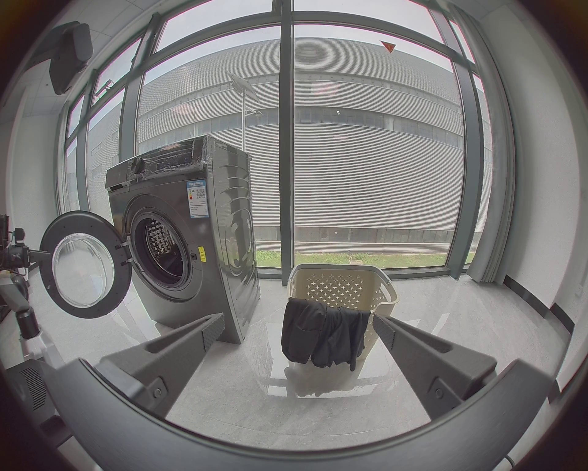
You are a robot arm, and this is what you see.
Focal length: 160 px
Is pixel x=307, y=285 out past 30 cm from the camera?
yes
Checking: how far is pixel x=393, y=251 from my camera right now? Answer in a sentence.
Pixel x=393, y=251 sits 111.9 cm from the camera.
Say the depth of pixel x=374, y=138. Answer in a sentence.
Looking through the camera, pixel x=374, y=138 is about 87.0 cm away.
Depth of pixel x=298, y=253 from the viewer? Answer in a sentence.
From the lens, pixel x=298, y=253 is about 116.4 cm away.
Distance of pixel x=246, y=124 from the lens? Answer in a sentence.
From the viewpoint of this photo, pixel x=246, y=124 is 90.3 cm away.
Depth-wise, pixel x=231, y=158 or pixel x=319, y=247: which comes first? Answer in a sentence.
For pixel x=231, y=158 versus pixel x=319, y=247, closer to the camera is pixel x=231, y=158.
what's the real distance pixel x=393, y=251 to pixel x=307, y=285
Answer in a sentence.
Pixel x=393, y=251 and pixel x=307, y=285 are 83.1 cm apart.
